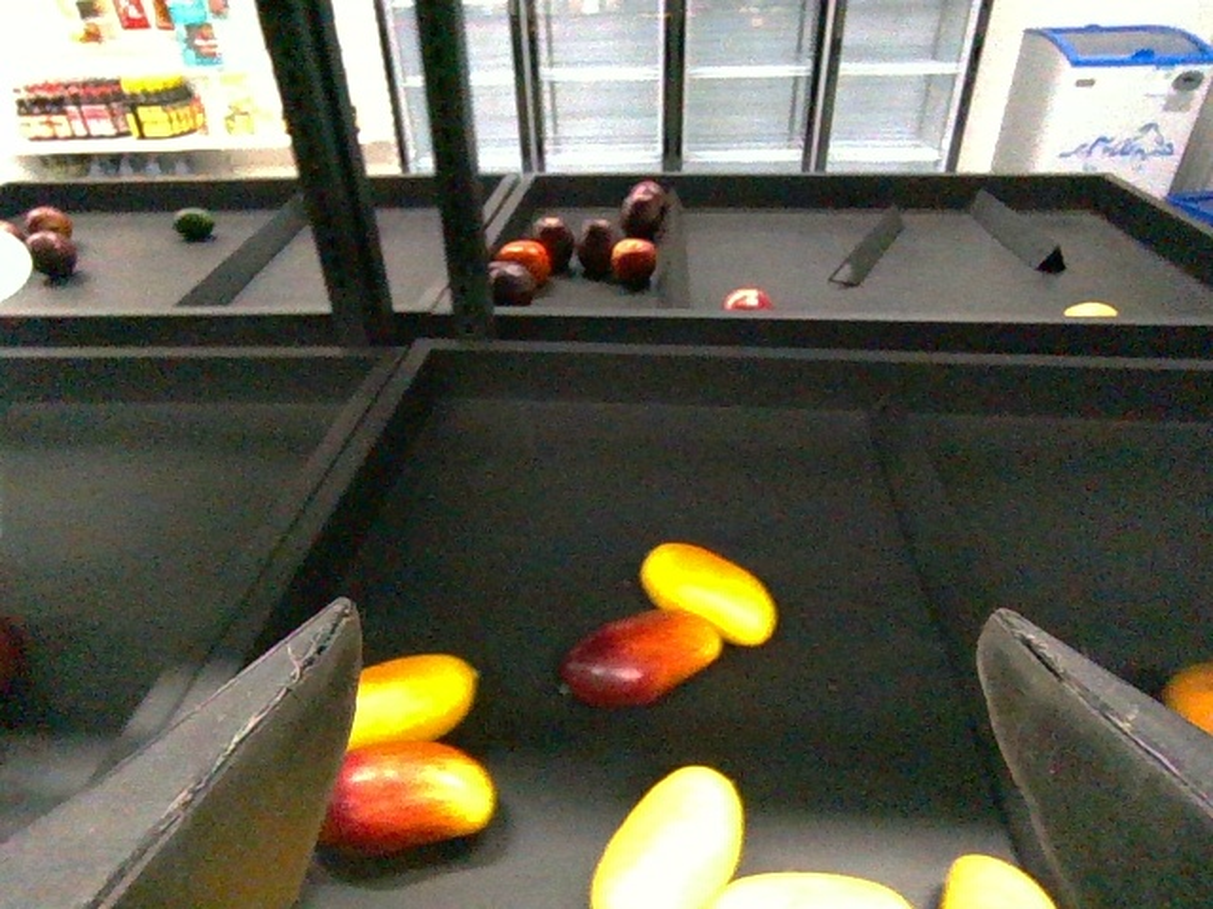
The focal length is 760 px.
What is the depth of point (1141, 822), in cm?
7.4
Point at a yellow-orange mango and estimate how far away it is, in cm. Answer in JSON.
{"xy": [706, 593], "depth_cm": 60.2}
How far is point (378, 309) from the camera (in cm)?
89.3
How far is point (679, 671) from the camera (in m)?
0.552
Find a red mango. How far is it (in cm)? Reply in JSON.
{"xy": [643, 656], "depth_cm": 54.1}
